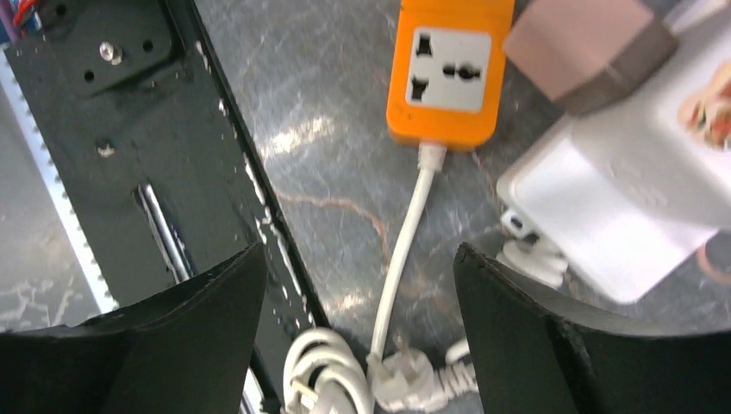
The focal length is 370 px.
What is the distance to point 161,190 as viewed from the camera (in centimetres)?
21.8

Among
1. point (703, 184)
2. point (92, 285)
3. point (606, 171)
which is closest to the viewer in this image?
point (703, 184)

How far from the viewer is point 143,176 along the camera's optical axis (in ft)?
0.715

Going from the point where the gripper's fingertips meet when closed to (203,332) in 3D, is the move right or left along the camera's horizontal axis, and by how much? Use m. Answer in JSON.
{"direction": "left", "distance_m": 0.037}

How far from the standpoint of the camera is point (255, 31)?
207mm

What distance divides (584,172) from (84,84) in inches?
10.56

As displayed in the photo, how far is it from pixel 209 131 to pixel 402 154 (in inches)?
4.36

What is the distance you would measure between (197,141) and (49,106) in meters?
0.095

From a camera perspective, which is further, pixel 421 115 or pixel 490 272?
pixel 421 115

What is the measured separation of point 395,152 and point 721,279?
0.582 feet

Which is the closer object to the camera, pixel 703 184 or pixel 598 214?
pixel 703 184

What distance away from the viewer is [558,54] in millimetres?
125

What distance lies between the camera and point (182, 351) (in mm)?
79

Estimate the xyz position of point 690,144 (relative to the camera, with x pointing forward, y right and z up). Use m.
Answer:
(0.103, 0.091, 0.018)

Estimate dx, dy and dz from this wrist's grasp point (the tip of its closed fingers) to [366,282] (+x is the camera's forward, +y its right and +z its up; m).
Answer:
(0.061, 0.003, -0.025)

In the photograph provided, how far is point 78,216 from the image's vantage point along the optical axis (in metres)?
0.226

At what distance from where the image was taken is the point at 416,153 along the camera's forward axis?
7.98 inches

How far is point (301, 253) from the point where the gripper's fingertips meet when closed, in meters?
0.074

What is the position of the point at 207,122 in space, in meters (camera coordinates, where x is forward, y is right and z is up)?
(0.213, -0.090, 0.050)

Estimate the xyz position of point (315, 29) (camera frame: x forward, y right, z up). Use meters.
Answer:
(0.202, -0.026, 0.097)

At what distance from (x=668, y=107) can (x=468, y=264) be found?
73 millimetres

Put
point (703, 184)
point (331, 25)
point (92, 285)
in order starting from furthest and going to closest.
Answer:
point (92, 285) > point (331, 25) > point (703, 184)

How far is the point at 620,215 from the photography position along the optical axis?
162 millimetres

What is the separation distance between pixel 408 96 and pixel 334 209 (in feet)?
0.247

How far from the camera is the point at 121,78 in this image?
0.209 m

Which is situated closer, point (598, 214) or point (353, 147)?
point (598, 214)

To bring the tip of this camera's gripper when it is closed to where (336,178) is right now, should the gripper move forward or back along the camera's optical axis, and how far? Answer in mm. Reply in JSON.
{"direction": "forward", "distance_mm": 58}
